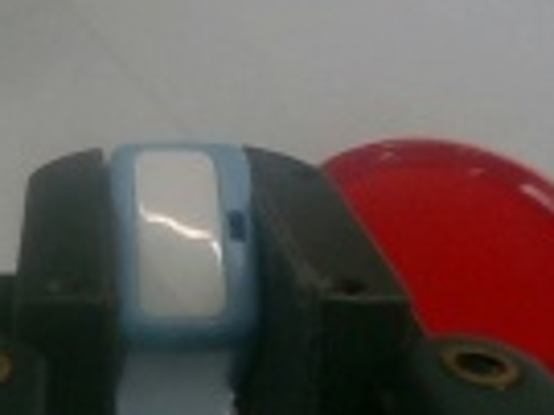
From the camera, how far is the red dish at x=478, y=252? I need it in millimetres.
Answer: about 222 millimetres
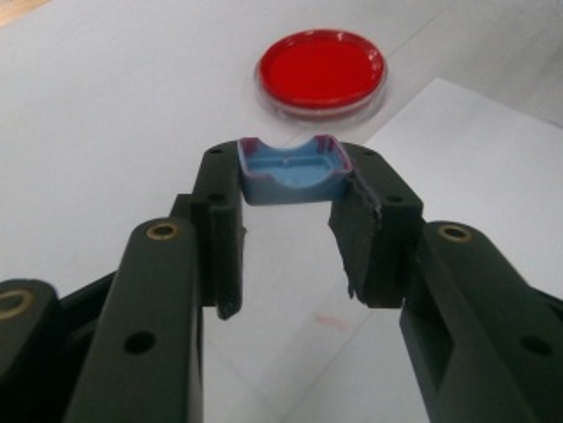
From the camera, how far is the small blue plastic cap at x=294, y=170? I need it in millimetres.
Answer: about 83 millimetres
